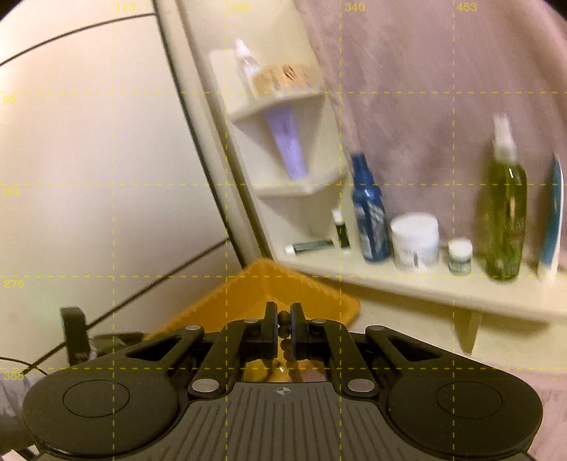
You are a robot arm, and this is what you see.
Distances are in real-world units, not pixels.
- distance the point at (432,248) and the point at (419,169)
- 99 mm
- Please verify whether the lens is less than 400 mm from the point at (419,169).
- yes
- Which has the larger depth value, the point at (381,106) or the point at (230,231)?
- the point at (230,231)
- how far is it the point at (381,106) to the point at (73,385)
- 366 mm
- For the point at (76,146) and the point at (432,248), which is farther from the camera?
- the point at (76,146)
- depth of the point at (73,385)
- 43 mm
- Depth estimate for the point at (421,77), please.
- 229 mm
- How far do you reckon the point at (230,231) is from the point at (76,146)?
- 419 mm
